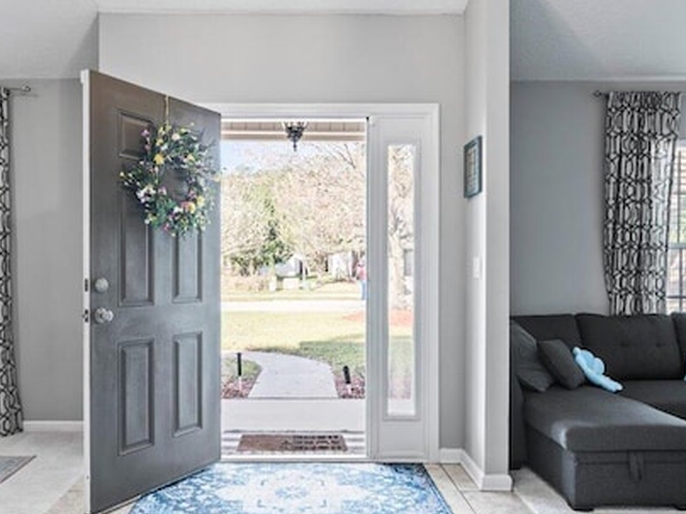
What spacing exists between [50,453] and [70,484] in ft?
2.29

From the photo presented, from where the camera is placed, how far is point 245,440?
4.78 metres

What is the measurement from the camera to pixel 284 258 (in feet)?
28.5

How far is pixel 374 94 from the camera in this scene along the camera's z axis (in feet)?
14.1

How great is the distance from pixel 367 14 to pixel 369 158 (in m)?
0.92

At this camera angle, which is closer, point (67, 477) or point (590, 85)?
point (67, 477)

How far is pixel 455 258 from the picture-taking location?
4.26 meters

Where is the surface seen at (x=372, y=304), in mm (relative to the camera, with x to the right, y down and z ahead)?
(185, 304, 4239)

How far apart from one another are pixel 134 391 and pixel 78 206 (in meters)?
2.05

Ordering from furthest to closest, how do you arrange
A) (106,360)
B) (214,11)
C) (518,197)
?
(518,197) → (214,11) → (106,360)

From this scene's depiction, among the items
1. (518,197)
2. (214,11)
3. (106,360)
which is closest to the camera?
(106,360)

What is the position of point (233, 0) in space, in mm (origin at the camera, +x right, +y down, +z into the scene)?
(-682, -1586, 4130)

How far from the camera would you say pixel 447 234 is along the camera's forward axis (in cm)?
425

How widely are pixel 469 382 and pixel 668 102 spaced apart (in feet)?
8.88

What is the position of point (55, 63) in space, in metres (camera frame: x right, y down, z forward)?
(-2.08, -1.40, 4.72)

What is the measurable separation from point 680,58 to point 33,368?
5.23 metres

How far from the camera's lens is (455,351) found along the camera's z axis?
424 cm

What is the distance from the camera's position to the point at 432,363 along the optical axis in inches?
167

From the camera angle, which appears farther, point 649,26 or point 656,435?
point 649,26

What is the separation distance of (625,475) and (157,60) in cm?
359

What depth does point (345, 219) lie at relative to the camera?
8496 millimetres

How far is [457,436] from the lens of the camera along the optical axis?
13.9 ft

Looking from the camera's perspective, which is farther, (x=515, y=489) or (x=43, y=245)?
(x=43, y=245)
